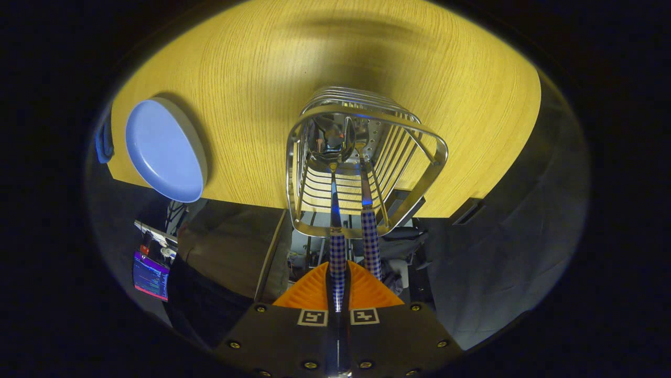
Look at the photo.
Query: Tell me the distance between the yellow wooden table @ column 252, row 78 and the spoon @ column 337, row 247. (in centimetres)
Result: 20.1 centimetres
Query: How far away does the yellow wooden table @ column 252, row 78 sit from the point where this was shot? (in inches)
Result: 4.6 inches
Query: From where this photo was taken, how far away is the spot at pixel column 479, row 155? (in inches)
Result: 7.3 inches
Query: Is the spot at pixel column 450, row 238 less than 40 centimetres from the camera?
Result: No
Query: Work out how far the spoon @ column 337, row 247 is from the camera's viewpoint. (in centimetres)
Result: 12.1 centimetres
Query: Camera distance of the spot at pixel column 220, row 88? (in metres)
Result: 0.118 metres
